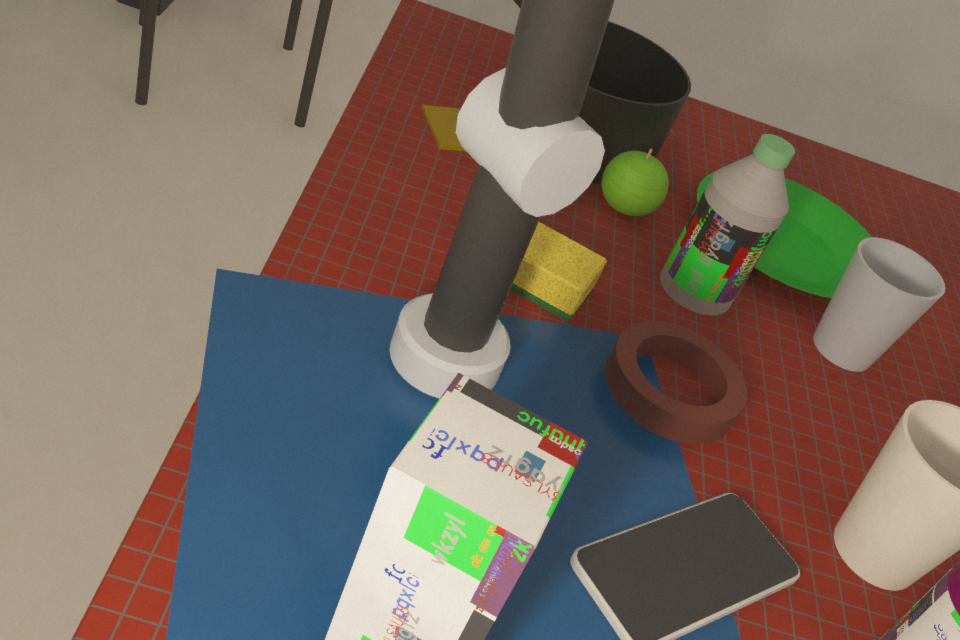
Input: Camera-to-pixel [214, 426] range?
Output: The camera's distance to pixel [214, 426] comes out to 64.9 cm.
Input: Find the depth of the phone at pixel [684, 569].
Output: The depth of the phone at pixel [684, 569] is 66.6 cm.
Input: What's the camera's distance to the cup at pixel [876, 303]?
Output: From the look of it, the cup at pixel [876, 303] is 85.1 cm from the camera.
